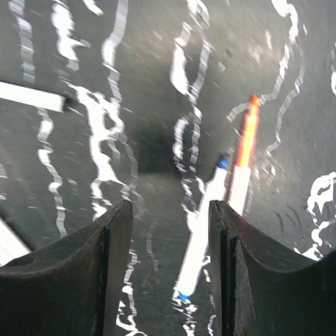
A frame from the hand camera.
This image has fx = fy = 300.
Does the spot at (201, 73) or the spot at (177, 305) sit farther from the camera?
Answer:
the spot at (177, 305)
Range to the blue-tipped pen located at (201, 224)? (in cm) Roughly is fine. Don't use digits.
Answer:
twenty-two centimetres
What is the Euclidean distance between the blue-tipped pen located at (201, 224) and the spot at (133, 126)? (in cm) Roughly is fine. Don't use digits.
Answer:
eight centimetres
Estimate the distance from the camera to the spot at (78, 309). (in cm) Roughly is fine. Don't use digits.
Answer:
eight centimetres
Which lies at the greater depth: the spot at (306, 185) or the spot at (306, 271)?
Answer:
the spot at (306, 185)
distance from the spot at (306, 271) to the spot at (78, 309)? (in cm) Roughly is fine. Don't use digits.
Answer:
six centimetres
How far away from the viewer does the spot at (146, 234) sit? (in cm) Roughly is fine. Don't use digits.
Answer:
twenty-two centimetres
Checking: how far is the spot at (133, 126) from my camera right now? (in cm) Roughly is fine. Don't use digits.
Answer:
twenty centimetres
